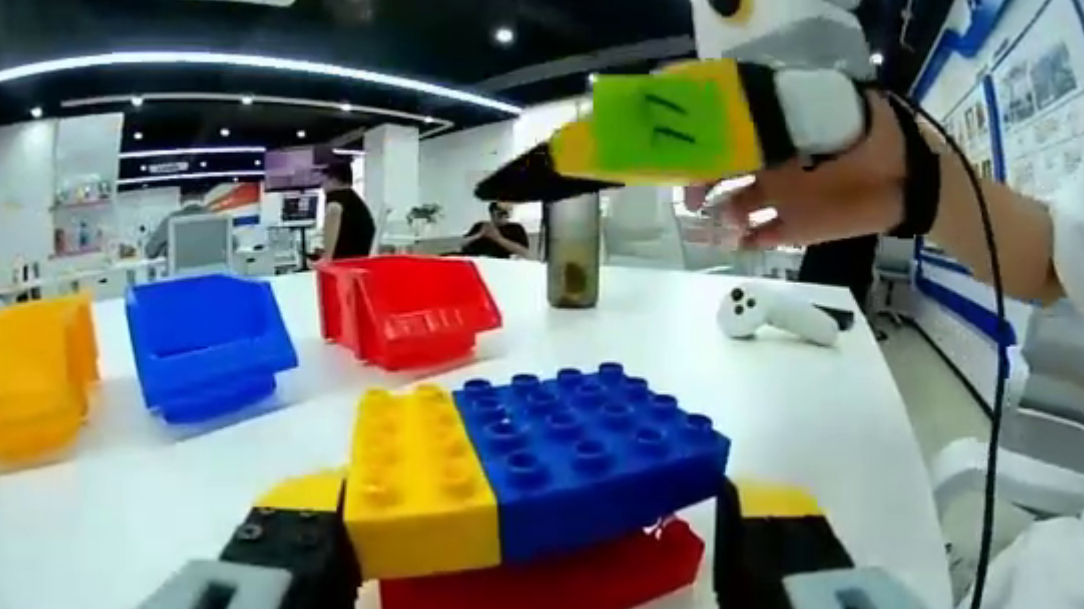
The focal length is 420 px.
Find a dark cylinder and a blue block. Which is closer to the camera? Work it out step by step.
Dark cylinder: at (578, 251), depth ≈ 55.0 cm
Blue block: at (588, 451), depth ≈ 10.0 cm
Depths: 10.0 < 55.0
Answer: blue block
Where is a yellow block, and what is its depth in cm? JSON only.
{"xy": [417, 481], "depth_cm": 8.7}
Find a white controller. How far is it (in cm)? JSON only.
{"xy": [788, 315], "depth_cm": 36.3}
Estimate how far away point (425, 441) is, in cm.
10.5
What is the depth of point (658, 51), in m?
3.77
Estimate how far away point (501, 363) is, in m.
0.34
